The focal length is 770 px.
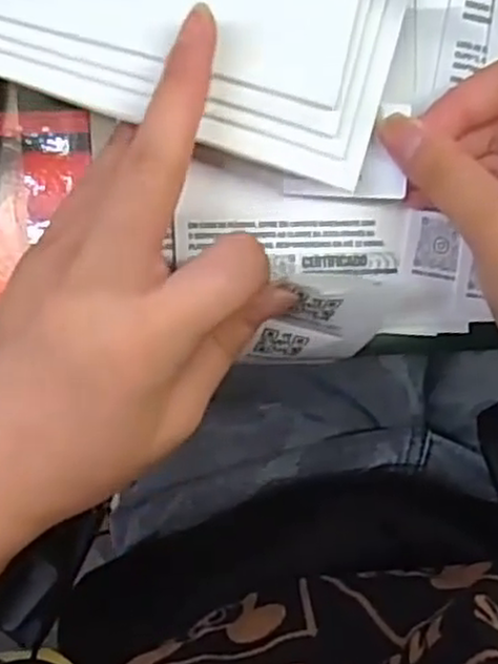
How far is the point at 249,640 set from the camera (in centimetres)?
25.9

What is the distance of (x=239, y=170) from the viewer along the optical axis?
0.249m

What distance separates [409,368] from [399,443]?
54 millimetres

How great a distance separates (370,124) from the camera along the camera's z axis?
233 mm

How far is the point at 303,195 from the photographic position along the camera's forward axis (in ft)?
0.832

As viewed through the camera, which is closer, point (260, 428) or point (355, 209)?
point (355, 209)

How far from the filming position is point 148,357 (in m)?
0.197

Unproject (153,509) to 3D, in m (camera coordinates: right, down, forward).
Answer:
(-0.050, 0.093, 0.402)

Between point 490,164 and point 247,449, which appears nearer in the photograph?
point 490,164

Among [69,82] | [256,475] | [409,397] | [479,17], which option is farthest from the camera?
[409,397]

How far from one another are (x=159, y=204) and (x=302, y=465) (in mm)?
219

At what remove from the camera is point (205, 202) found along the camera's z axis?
0.249 m

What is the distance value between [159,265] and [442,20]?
0.131 metres

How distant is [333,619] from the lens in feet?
0.833

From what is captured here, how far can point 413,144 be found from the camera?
0.757 feet

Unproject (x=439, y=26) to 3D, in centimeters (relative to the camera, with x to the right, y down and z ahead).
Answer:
(6.3, -10.0, 25.4)

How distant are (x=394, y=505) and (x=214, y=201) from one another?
0.479 feet

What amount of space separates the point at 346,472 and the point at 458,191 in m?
0.211

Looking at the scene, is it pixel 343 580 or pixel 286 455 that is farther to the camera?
pixel 286 455

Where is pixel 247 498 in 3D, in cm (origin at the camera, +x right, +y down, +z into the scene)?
(0.0, 8.7, 39.6)

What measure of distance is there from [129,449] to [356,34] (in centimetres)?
13.8

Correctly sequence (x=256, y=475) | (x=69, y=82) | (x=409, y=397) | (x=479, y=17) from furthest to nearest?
(x=409, y=397) → (x=256, y=475) → (x=479, y=17) → (x=69, y=82)

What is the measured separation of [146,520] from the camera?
405 millimetres
